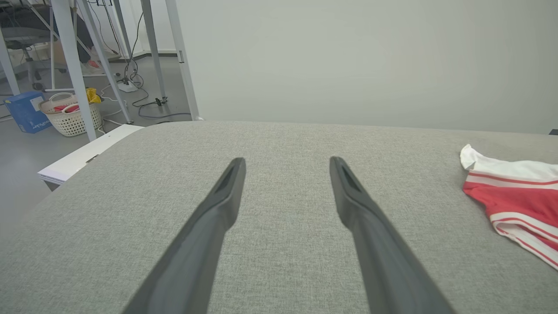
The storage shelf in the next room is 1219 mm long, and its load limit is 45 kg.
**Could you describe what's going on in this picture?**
Two dark gripper fingers reach out over a broad grey, fabric-like surface, with a piece of red and white cloth lying at the right edge. A plain pale panel stands behind the surface. To the left, the floor holds a basket, a blue container, some cables and metal legs.

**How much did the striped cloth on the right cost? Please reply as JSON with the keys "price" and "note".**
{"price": null, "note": "The photo doesn't show what the cloth cost, so I can't tell."}

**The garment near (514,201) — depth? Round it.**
Around 9 in

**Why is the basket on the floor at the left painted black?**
The basket on the floor isn't black; it is white or cream.

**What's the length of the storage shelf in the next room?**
The storage shelf in the next room is 1219 mm long.

